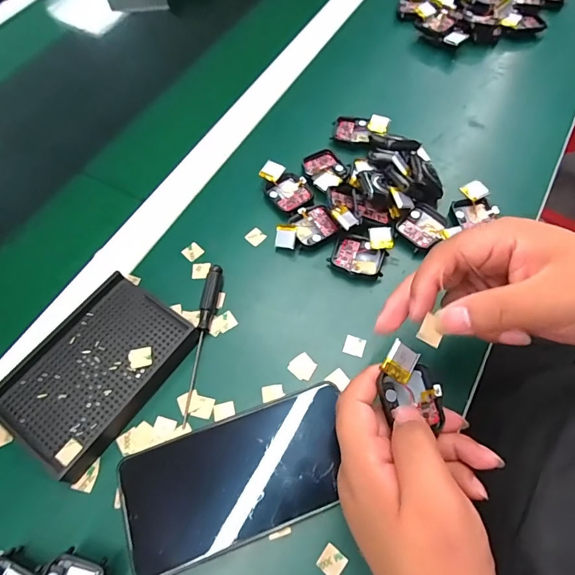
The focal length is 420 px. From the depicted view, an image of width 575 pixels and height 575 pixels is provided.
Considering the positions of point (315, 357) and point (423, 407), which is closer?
point (423, 407)

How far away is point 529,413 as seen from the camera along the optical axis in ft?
1.03

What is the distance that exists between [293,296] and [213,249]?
0.09m

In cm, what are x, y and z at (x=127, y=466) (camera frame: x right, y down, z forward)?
(-10.9, 12.2, 28.3)

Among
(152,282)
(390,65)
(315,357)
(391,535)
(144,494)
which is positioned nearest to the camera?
(391,535)

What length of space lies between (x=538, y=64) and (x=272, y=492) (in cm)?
56.2

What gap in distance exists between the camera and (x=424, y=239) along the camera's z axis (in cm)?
36.6

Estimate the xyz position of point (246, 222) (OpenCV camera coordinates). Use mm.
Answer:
(-38, -61, 392)

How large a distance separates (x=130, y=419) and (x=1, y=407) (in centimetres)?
9.3

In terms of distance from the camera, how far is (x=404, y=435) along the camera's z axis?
22.3 cm

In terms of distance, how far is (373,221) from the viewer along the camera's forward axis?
367mm

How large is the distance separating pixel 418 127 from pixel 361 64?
0.396 ft

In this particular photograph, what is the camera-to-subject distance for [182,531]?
26.5cm

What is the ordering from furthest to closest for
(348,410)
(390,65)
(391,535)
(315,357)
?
(390,65)
(315,357)
(348,410)
(391,535)

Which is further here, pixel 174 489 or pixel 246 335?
pixel 246 335

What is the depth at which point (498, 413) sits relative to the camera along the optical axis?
1.144 ft

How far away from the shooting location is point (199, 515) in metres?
0.27

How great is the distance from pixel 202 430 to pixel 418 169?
28.9 cm

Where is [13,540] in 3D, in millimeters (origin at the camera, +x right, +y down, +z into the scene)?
(-182, 168, 276)

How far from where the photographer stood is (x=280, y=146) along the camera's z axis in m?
0.42

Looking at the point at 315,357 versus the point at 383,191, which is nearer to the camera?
the point at 315,357

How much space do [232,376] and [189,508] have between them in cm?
9.4

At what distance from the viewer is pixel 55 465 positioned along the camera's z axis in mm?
284
